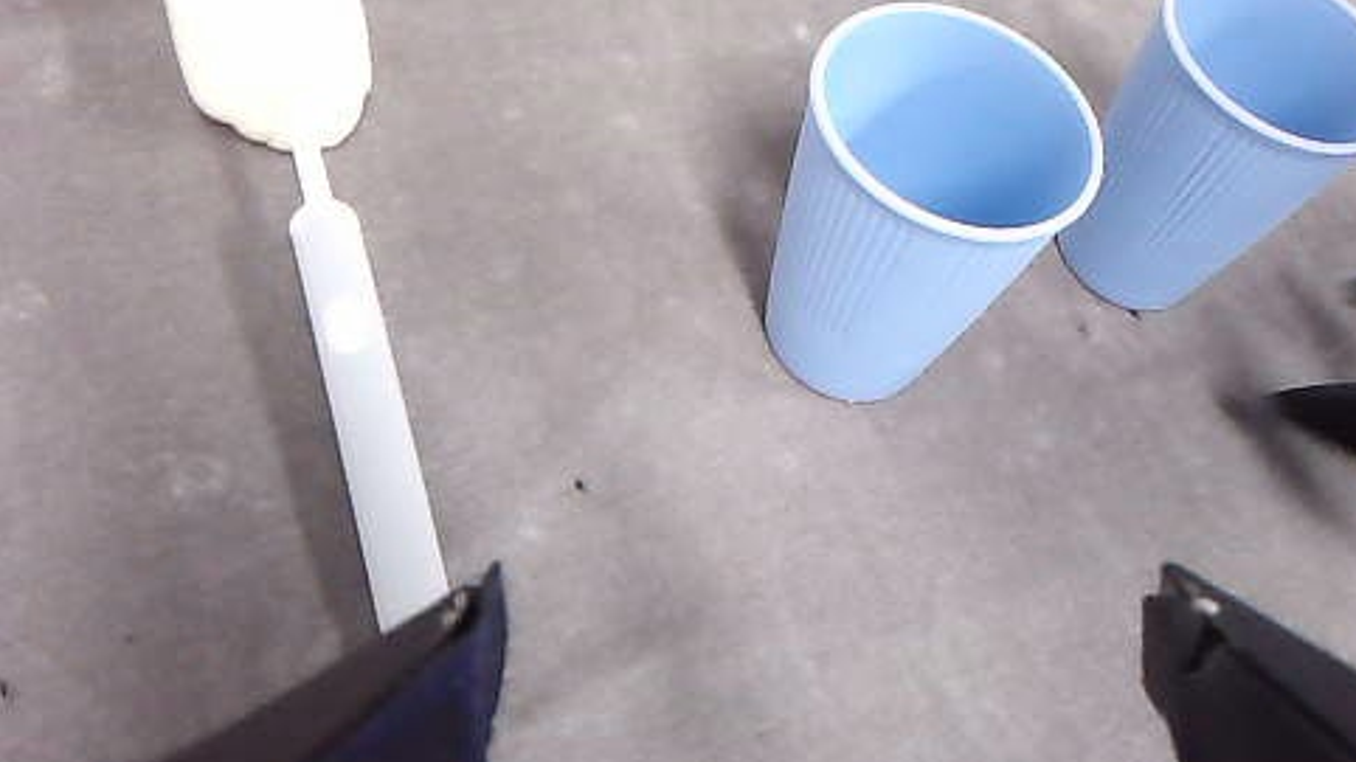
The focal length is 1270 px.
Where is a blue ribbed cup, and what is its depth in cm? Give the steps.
Location: (949, 150)
Edge pixels: (765, 314), (1034, 46)
Size in pixels = √((1034 - 765)² + (314 - 46)²) = 380 px
Real size ≈ 11.5 cm
Distance = focal length · real size / size in pixels = 1270 · 11.5 / 380 = 38.4 cm
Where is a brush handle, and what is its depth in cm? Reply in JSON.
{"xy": [386, 482], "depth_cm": 33.7}
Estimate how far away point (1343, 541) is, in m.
0.442
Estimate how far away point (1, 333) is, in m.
0.349
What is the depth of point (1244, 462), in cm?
44.9
